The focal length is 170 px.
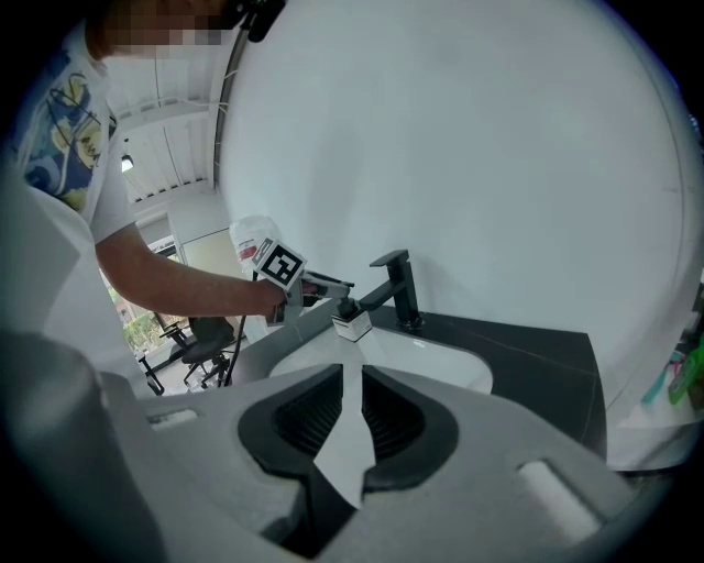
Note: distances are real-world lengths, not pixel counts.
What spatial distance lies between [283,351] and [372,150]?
593 millimetres

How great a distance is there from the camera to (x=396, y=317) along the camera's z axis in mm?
445

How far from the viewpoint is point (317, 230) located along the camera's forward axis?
64.1 centimetres

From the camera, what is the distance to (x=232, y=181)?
1.42 metres

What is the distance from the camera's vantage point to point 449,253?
326 mm

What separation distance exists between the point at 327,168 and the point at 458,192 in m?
0.40

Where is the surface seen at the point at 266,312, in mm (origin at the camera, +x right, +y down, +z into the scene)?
(-167, 60, 297)

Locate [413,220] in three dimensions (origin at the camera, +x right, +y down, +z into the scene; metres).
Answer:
(0.138, -0.141, 0.355)

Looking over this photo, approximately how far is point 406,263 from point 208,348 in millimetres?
2022

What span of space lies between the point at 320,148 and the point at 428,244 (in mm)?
455

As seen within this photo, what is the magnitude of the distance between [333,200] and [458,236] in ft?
1.27

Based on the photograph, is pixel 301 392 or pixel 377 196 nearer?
pixel 301 392

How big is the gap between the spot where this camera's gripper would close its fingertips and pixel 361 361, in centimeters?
39.6

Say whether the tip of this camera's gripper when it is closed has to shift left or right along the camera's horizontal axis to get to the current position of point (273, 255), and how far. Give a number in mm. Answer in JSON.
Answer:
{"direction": "left", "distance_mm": 124}

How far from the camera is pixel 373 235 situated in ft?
1.50

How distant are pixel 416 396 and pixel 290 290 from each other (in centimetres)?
26.4

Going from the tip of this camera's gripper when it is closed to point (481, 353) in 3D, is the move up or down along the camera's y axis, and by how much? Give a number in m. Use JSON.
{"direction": "down", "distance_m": 0.077}

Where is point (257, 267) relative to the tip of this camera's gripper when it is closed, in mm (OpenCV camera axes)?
(-147, -76, 141)

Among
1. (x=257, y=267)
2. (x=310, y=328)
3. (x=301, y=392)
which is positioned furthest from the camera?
(x=310, y=328)

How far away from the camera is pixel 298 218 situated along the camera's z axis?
0.70 meters

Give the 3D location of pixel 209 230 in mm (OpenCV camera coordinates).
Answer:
(-2523, -906, 2316)

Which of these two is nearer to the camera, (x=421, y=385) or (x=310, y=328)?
(x=421, y=385)

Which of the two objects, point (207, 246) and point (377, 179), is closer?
point (377, 179)

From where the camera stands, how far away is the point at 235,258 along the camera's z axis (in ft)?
8.16

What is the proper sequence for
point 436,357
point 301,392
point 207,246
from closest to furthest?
1. point 301,392
2. point 436,357
3. point 207,246

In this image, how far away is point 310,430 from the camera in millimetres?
65

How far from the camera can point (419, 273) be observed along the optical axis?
397 mm
